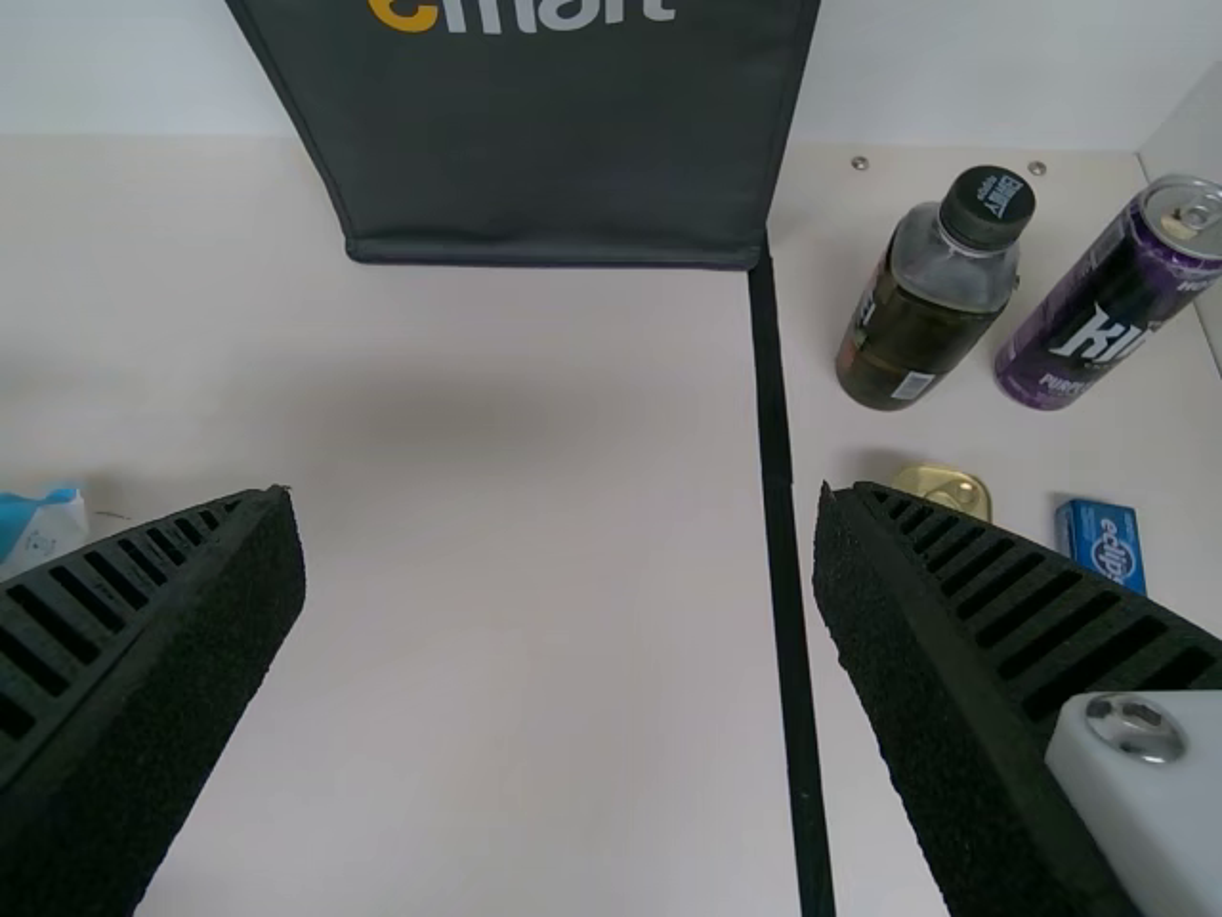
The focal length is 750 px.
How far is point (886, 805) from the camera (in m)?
0.40
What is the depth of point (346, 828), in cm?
39.0
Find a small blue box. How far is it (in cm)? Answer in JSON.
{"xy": [1096, 533], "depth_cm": 43.2}
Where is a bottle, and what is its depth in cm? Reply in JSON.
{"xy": [944, 277], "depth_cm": 38.4}
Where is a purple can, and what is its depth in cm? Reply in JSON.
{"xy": [1152, 262], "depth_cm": 36.8}
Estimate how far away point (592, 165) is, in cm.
46.8
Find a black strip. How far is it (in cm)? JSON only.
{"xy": [766, 333], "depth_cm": 52.3}
